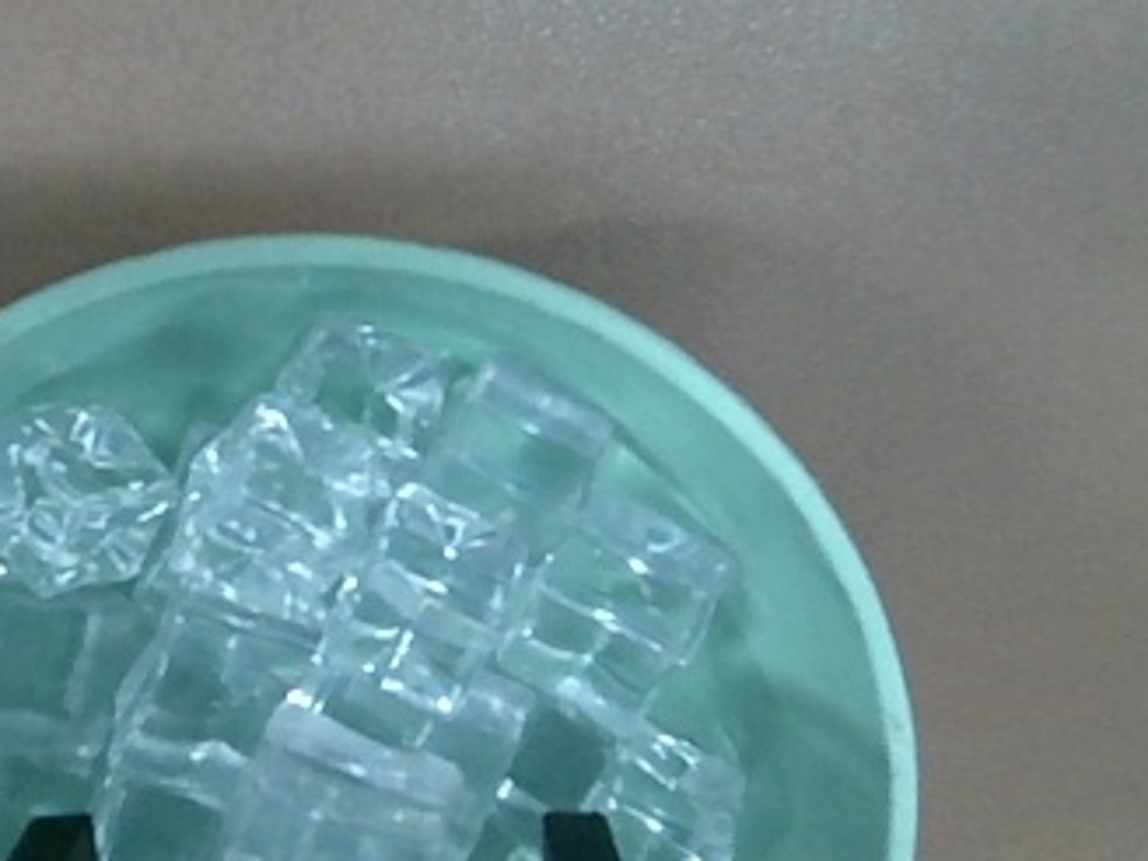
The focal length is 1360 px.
Q1. Teleop here, how wide is the ice @ column 68, row 502 so I can set the jaws (cm)? Number only.
A1. 2.4

